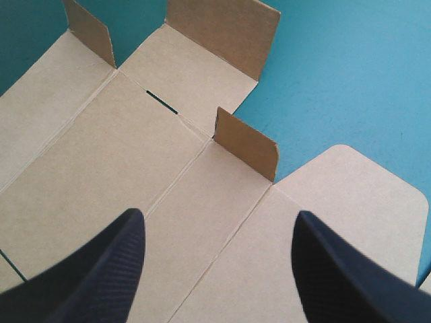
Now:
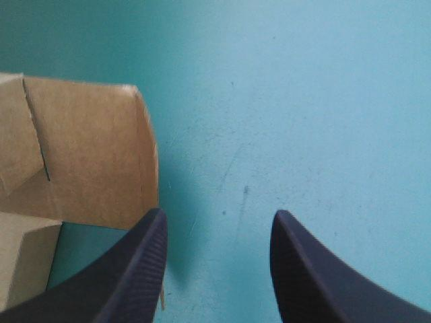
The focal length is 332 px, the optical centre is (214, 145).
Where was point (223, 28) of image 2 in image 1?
[404, 74]
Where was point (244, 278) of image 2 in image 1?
out of view
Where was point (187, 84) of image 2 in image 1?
[348, 118]
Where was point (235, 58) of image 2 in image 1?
[409, 108]
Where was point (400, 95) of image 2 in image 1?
out of view
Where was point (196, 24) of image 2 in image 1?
[376, 61]
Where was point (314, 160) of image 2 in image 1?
out of view
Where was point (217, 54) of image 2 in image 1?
[390, 99]
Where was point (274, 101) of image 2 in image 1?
out of view
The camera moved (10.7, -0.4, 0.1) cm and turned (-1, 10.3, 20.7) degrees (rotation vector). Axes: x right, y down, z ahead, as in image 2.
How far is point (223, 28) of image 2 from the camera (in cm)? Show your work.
Same point in image 1: (404, 74)
Lens distortion: small
Corrected for the turn = (404, 74) rotated by (1, -10.3, -20.7) degrees = (299, 25)
Shift in x = 299 - 223 = 76 px
Pixels from centre = 299 - 214 = 85 px
Depth = (focal length * move right - pixels from centre * move ahead) / shift = (332 * 10.7 - 85 * 0.1) / 76 = (3552.4 - 8.5) / 76 = 3543.9 / 76 = 46.6 cm
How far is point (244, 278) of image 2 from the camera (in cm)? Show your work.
Same point in image 1: out of view, so can't triangulate
Depth ≈ 37.6 cm
